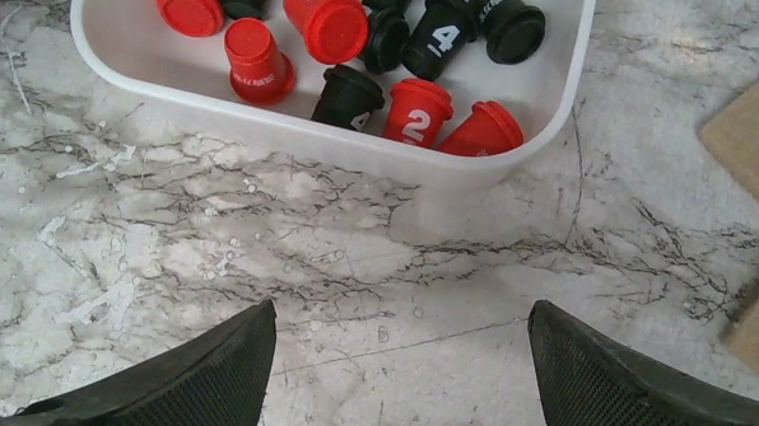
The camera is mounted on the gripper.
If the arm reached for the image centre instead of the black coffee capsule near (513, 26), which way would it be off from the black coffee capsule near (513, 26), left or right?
left
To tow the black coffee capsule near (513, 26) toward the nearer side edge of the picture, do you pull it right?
yes
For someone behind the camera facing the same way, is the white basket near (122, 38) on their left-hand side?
yes
